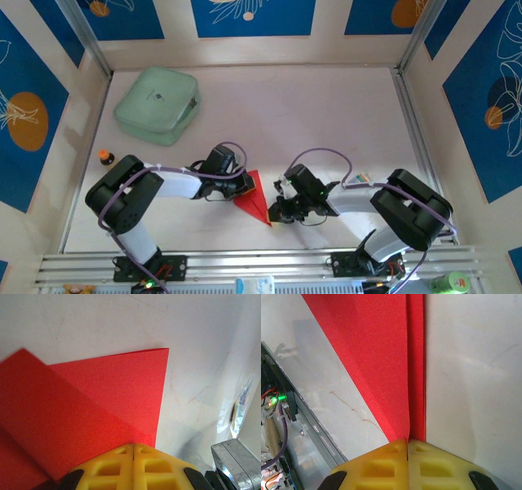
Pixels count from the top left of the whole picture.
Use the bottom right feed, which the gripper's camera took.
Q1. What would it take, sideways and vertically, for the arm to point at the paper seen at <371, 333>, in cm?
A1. left 1.7 cm, up 5.1 cm

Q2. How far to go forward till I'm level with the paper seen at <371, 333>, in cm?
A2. roughly 1.9 cm

